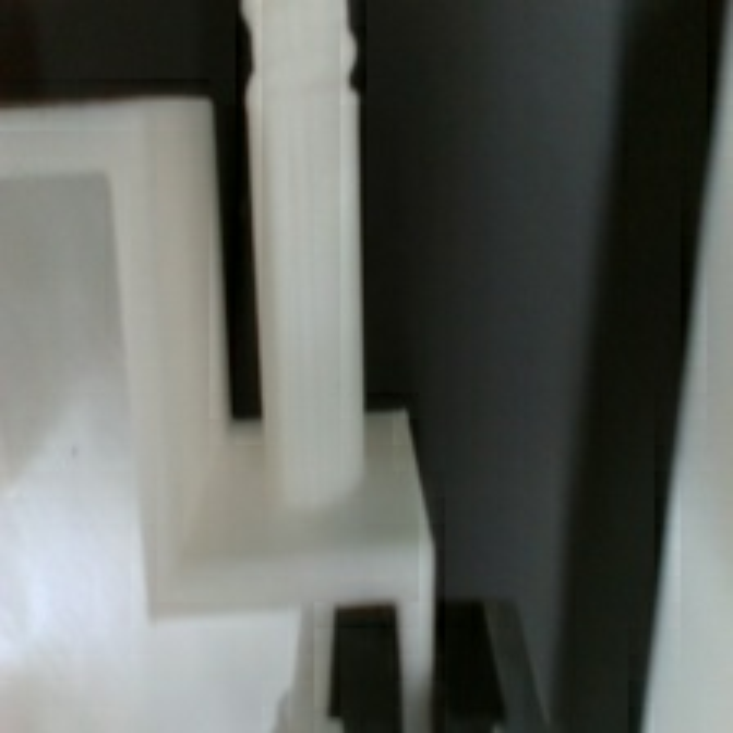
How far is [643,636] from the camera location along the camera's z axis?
0.369ft

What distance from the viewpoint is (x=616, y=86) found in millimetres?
95

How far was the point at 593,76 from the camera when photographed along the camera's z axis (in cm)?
9.4

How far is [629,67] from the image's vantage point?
9.4cm

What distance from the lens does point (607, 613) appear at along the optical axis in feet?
0.366

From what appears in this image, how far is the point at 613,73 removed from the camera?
0.309 ft
